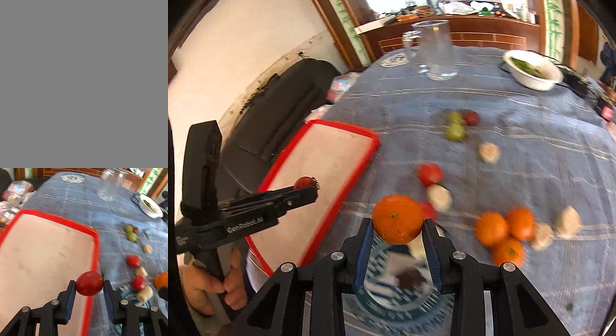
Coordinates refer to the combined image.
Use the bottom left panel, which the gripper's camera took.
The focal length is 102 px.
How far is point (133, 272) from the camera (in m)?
0.235
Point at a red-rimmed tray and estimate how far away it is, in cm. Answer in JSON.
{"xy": [96, 234], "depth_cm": 22.8}
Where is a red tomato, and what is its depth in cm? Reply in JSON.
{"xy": [89, 285], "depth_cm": 10.7}
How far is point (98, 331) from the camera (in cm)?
15.5
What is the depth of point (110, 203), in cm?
36.4
